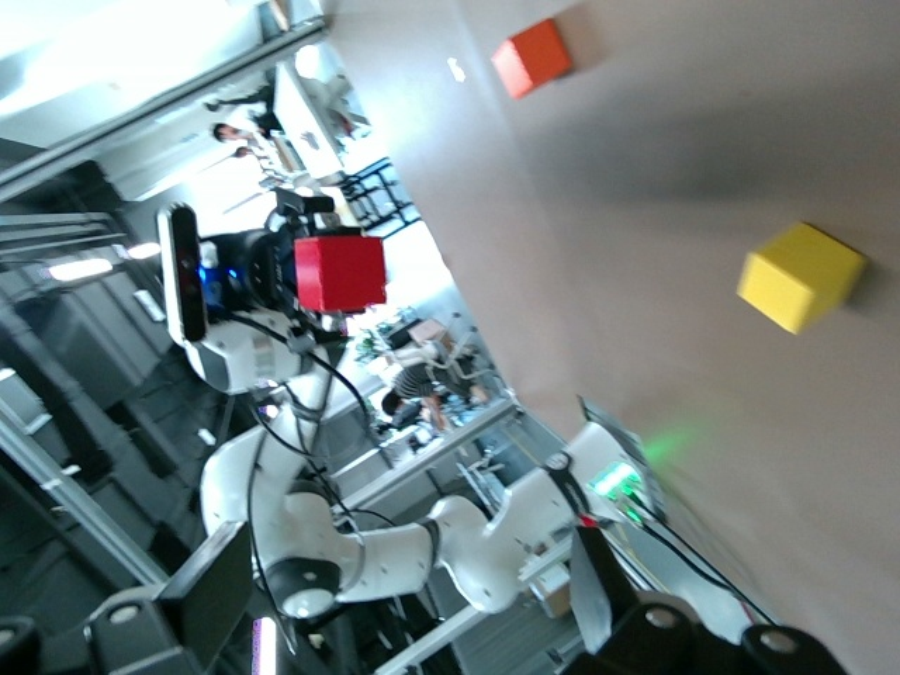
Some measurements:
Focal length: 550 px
[request] What lateral and vertical jog brings the TCP onto the line toward the red block located at 341,272?
1. 6.4 cm to the right, 8.1 cm up 2. 6.4 cm to the left, 8.1 cm down 3. 6.4 cm to the right, 8.1 cm down 4. 6.4 cm to the left, 8.1 cm up
[reply] 4
[request] How far forward until the jaws are level with the red block located at 341,272?
1. 21.9 cm 2. 38.9 cm
[reply] 1
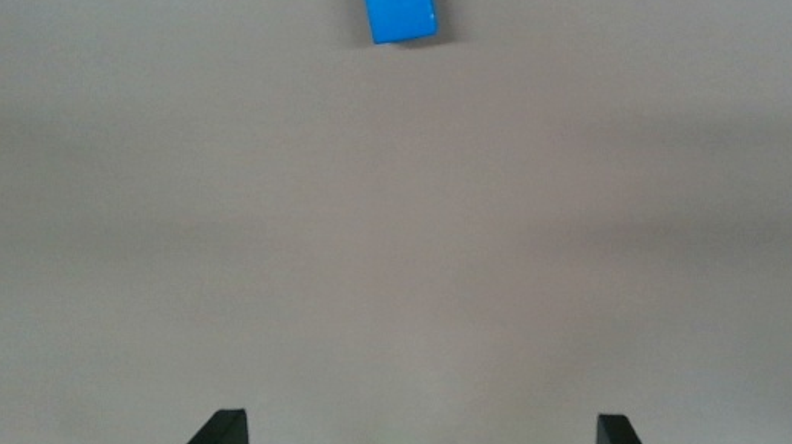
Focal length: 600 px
[request] What lateral and vertical jog brings the TCP onto the line toward the blue cube located at 399,5?
1. 3.9 cm to the left, 18.4 cm up 2. 3.9 cm to the right, 18.4 cm up 3. 3.9 cm to the right, 18.4 cm down 4. 3.9 cm to the left, 18.4 cm down
[reply] 1
[request] How far forward until the jaws are level with the blue cube located at 399,5?
1. 93.0 cm 2. 31.4 cm 3. 54.1 cm
[reply] 2
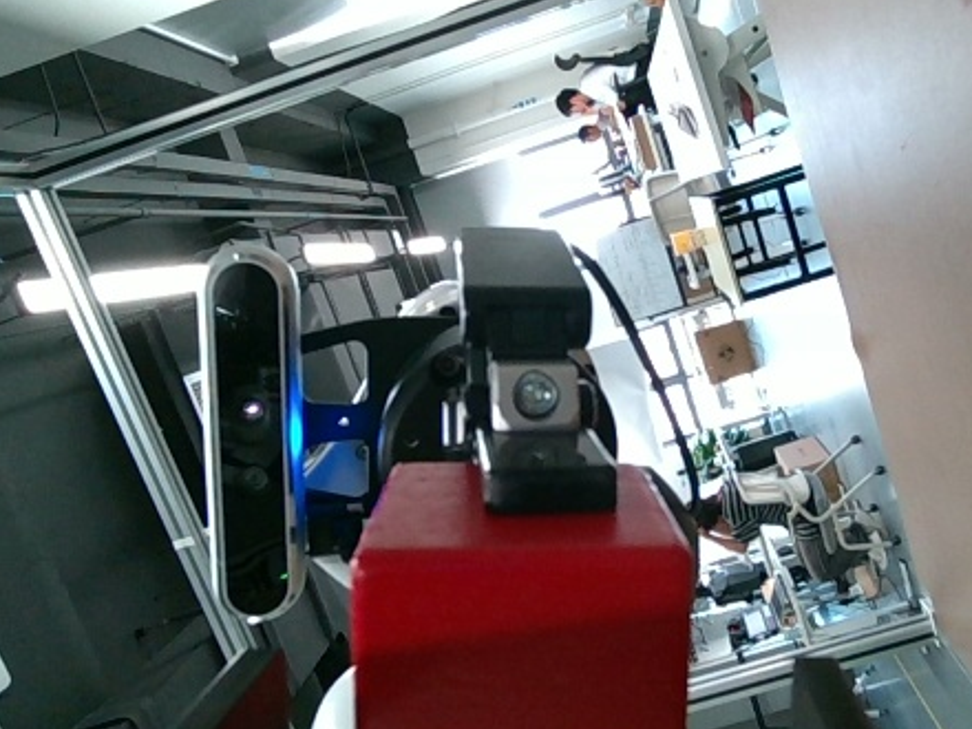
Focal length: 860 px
[request] What lateral and vertical jog brings the TCP onto the line toward the block located at 524,661?
[reply] 0.1 cm to the left, 1.9 cm up
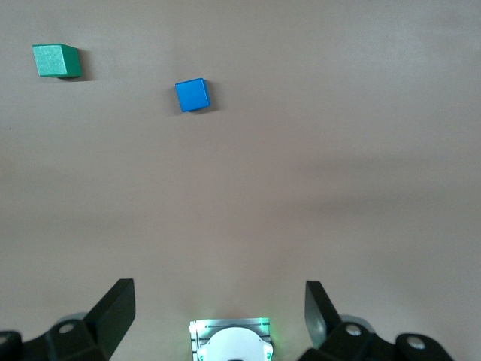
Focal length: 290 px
[request] What lateral and vertical jog brings the TCP onto the line toward the blue block located at 192,95?
1. 7.3 cm to the right, 16.9 cm down 2. 7.3 cm to the left, 16.9 cm up 3. 7.3 cm to the left, 16.9 cm down 4. 7.3 cm to the right, 16.9 cm up
[reply] 2
